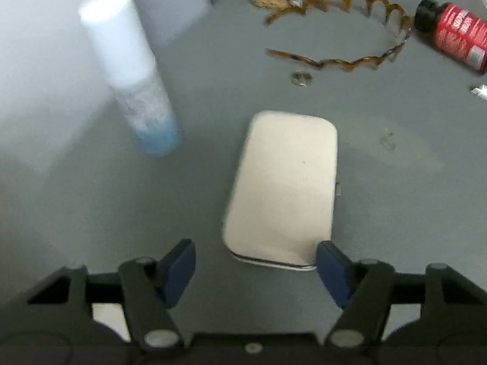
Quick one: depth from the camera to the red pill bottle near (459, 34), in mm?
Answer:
256 millimetres
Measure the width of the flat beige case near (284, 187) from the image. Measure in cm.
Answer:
7.0 centimetres
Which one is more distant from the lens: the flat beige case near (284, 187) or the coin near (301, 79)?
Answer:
The coin
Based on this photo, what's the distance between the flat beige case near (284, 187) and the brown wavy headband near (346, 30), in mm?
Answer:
222 millimetres
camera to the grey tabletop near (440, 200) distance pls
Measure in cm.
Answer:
20.5 centimetres
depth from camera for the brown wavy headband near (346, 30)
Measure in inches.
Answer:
12.9 inches
